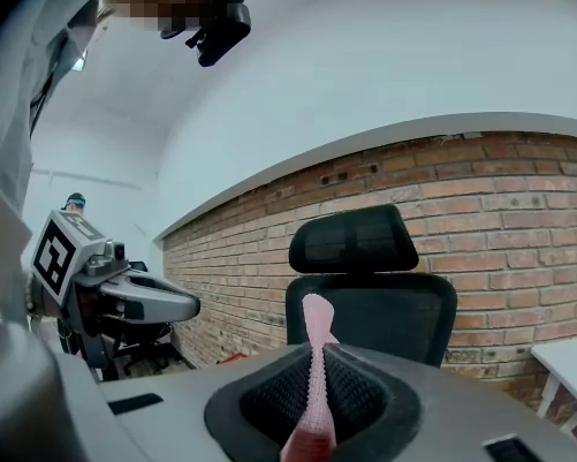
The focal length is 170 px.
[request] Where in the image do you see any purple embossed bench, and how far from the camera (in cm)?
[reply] no purple embossed bench in this image
[request] Seen from the camera, which is farther off, the point at [205, 111] or the point at [478, 279]?
[reply] point at [205, 111]
[request] How far do you reckon the chair @ [371, 288] is from the point at [331, 159] (cm)?
[reply] 54.8
[request] From where this photo was taken, how far away is the point at [344, 163] (cm)?
[reply] 67.0
[request] Which is further into the scene, the point at [321, 241] or the pink cloth?
[reply] point at [321, 241]
